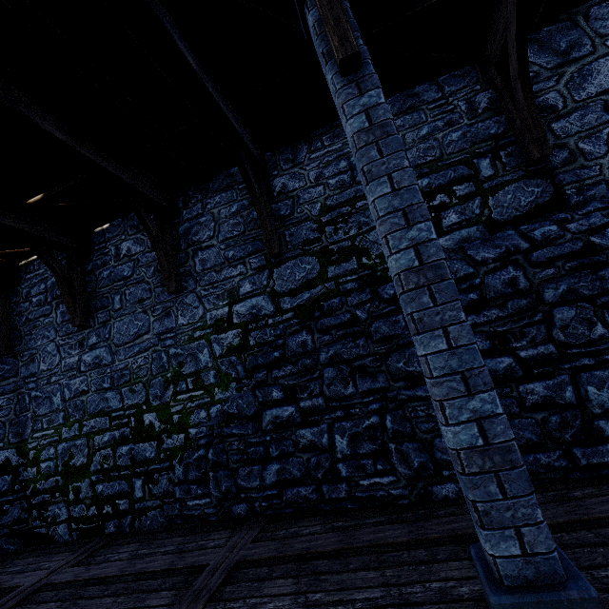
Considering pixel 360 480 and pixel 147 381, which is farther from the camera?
pixel 147 381

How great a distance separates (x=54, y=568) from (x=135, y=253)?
17.3ft

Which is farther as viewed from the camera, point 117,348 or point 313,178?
point 117,348

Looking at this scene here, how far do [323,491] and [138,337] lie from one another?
171 inches

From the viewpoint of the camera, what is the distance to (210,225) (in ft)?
19.1

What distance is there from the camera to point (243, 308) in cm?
538

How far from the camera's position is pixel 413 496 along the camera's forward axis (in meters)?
3.73

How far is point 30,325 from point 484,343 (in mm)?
8849

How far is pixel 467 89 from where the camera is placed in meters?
4.86

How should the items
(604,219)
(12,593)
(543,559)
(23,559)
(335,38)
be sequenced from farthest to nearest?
1. (23,559)
2. (12,593)
3. (604,219)
4. (335,38)
5. (543,559)

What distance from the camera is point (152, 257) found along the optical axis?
6109mm

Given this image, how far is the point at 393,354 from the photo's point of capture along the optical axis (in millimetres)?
4203

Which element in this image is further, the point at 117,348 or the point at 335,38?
the point at 117,348

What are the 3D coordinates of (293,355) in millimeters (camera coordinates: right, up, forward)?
(-176, -821, 4910)

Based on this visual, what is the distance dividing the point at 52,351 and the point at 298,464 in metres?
5.79

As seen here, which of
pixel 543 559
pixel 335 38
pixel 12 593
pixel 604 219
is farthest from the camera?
pixel 12 593

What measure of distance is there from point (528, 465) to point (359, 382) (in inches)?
82.7

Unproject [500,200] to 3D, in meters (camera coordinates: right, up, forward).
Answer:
(2.88, 1.54, 4.49)

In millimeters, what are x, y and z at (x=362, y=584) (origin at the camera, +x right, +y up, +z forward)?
(501, -2441, 2652)

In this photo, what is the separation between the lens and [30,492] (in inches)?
239

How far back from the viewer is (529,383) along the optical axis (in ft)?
12.0

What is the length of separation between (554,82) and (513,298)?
3.32 m

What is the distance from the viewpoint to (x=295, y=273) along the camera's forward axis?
17.1 ft
